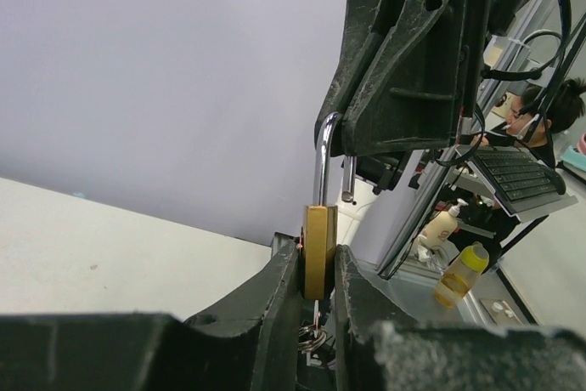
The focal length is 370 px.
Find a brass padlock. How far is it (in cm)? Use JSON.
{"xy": [318, 237], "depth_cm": 13.0}
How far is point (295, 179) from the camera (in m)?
0.858
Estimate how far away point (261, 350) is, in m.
0.063
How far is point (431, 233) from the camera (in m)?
1.202
